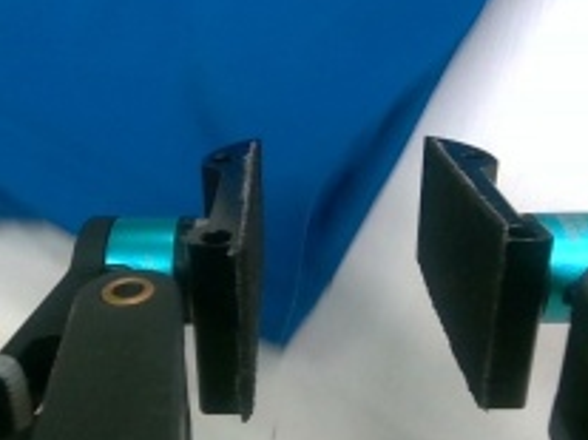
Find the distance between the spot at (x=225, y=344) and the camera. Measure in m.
0.083 meters.

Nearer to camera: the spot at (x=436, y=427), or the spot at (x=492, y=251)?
The spot at (x=492, y=251).

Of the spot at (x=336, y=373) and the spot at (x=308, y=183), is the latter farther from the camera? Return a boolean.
True

